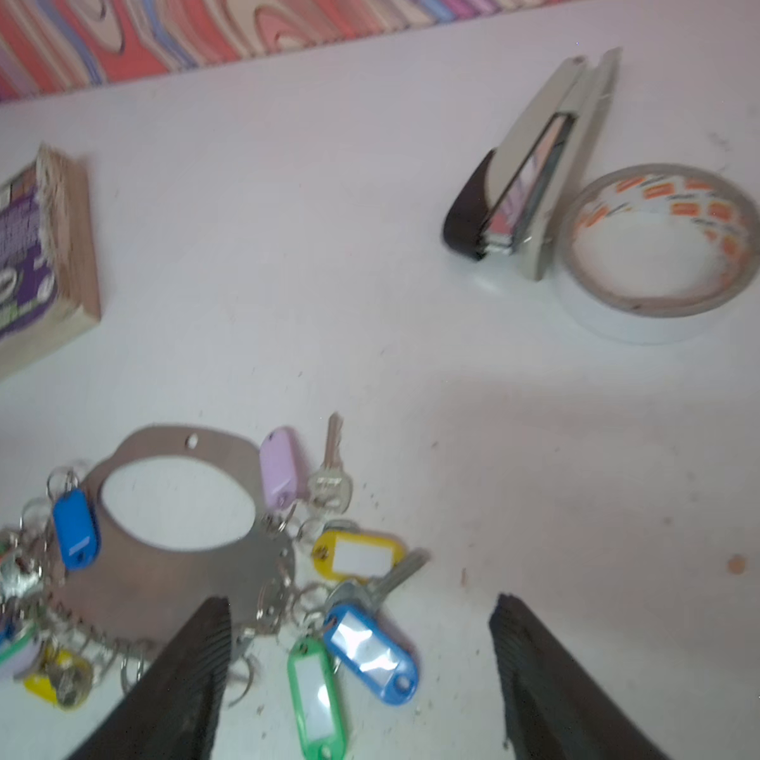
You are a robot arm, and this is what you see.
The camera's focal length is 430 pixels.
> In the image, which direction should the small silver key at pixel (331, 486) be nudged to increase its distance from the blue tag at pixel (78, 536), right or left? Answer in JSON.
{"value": "right"}
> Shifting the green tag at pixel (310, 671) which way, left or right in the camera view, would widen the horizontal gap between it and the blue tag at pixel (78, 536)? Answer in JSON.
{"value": "right"}
